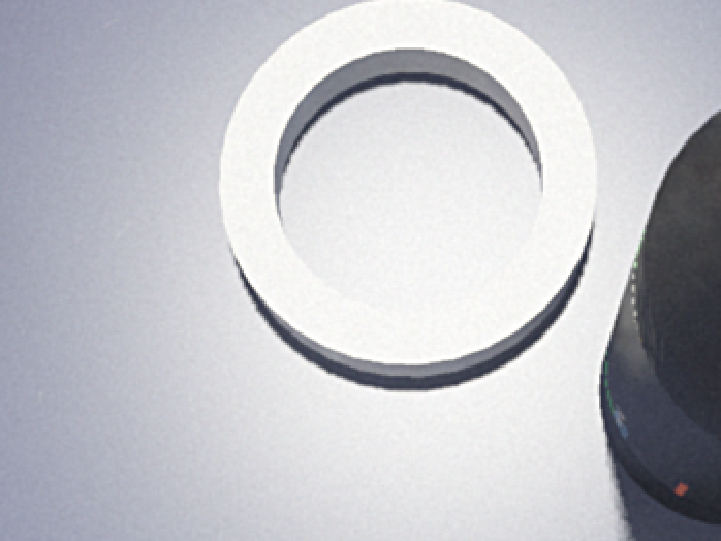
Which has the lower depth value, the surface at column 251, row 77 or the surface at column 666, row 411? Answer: surface at column 666, row 411
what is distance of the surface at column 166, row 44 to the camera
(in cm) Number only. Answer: 65.3
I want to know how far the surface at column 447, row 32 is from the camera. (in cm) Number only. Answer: 62.4
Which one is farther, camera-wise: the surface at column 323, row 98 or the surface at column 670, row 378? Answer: surface at column 323, row 98
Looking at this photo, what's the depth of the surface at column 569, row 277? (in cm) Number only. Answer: 61.7
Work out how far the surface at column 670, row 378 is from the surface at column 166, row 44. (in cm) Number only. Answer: 24.5
